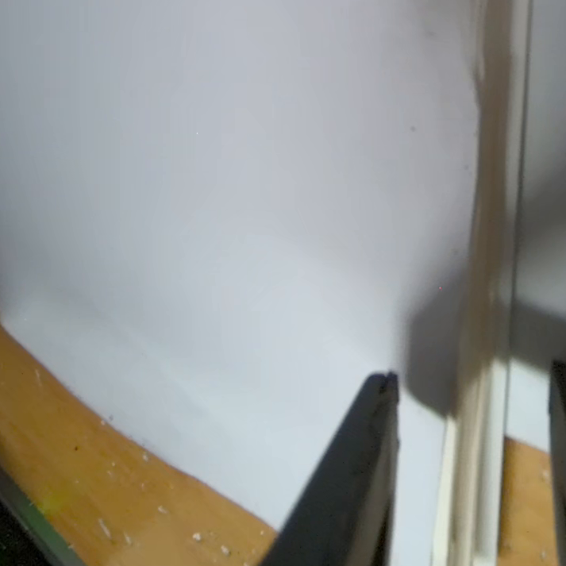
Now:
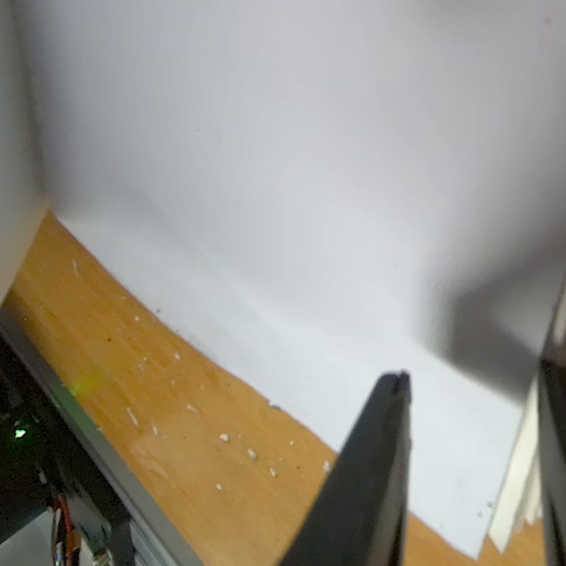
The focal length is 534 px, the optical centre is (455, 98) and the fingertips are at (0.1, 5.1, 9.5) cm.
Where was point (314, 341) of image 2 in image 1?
[265, 425]
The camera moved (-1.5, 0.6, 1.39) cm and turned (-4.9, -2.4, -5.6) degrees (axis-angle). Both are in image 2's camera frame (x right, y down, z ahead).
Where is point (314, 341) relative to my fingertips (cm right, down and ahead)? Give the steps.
Match in image 1: (265, 425)
Lens distortion: small
With the camera's turn undone = (265, 425) rotated by (4.9, 2.4, 5.6) degrees = (271, 344)
Shift in x = 271 − 314 = -43 px
Pixels from centre = 271 − 455 = -184 px
Depth = (focal length × move right − pixels from centre × move ahead) ÷ shift = (534 × (-1.5) − (-184) × 1.39) ÷ (-43) = (-801 − (-255.76)) ÷ (-43) = -545.24 ÷ (-43) = 12.7 cm
Right of the camera ≈ -3.4 cm
Down from the camera ≈ 5.4 cm
Offset = (right, down, depth) − fingertips = (-3.4, 5.4, 12.7) − (0.1, 5.1, 9.5) = (-3.5, 0.3, 3.2) cm
Between the fingers? no
